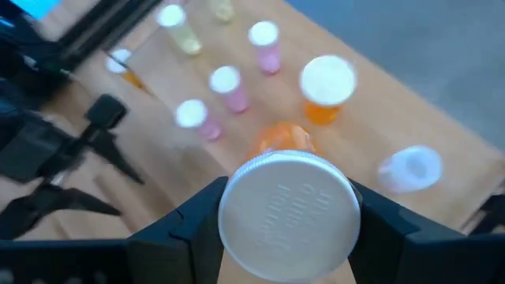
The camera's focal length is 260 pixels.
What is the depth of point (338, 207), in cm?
7.5
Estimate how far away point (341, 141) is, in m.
0.266
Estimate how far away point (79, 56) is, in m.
0.514
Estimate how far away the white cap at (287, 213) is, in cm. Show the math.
Actual size: about 4.3 cm
Endpoints: (240, 166), (339, 265)
Size in pixels = sqrt((339 - 240)^2 + (265 - 166)^2) = 140 px
Distance from the camera = focal length * actual size / size in pixels = 260 * 4.3 / 140 = 8.0 cm
